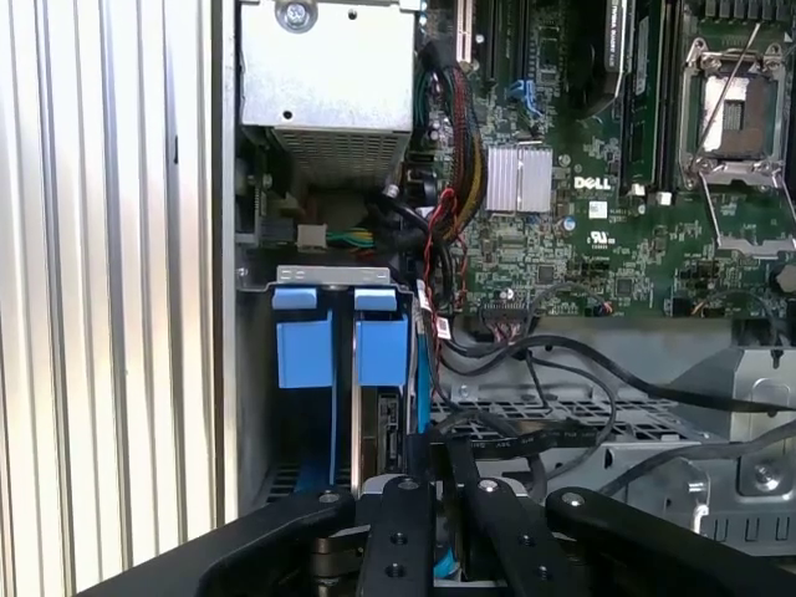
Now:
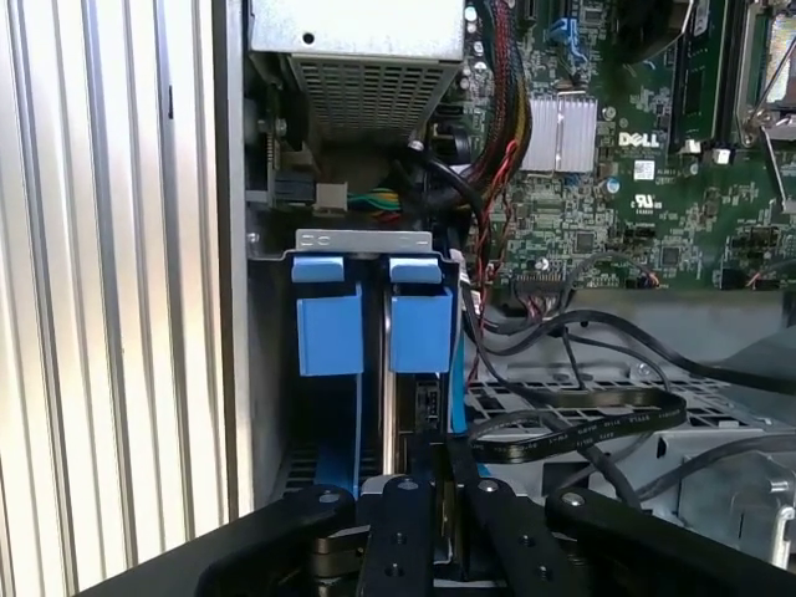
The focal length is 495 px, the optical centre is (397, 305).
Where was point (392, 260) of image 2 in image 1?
[356, 291]
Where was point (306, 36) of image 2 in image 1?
[285, 113]
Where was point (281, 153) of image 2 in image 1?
[268, 201]
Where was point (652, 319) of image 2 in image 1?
[610, 344]
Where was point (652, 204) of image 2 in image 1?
[606, 240]
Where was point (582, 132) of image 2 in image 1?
[540, 177]
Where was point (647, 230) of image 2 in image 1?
[601, 263]
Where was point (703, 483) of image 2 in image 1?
[643, 488]
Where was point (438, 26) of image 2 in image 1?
[390, 105]
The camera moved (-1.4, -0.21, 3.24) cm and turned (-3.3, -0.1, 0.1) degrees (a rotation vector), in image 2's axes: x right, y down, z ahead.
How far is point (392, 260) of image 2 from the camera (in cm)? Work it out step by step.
In image 1: (356, 291)
Lens distortion: small
Corrected for the turn = (356, 291) rotated by (3.3, 0.1, -0.1) degrees = (357, 262)
Disparity in x = 357 − 392 = -35 px
Pixels from centre = 357 − 397 = -40 px
Depth = (focal length × move right − pixels from centre × move ahead) / disparity = (495 × (-1.4) − (-40) × 3.24) / (-35) = (-693 − (-129.6)) / (-35) = -563.4 / (-35) = 16.1 cm
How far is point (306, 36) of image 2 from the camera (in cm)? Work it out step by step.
In image 1: (285, 113)
Lens distortion: small
Corrected for the turn = (285, 113) rotated by (3.3, 0.1, -0.1) degrees = (283, 80)
Disparity in y = 80 − 36 = 44 px
Pixels from centre = 80 − 305 = -225 px
Depth = (focal length × move down − pixels from centre × move ahead) / disparity = (495 × (-0.21) − (-225) × 3.24) / 44 = (-103.95 − (-729)) / 44 = 625.05 / 44 = 14.2 cm
